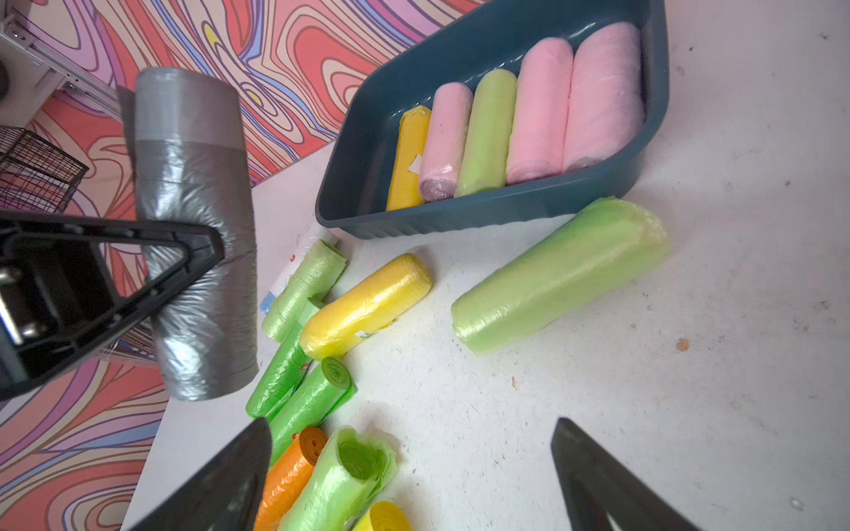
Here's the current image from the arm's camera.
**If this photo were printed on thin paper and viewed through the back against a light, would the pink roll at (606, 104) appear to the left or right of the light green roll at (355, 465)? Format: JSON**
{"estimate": "left"}

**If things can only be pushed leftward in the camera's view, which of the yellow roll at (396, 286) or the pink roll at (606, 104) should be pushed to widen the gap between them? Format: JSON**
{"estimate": "the yellow roll"}

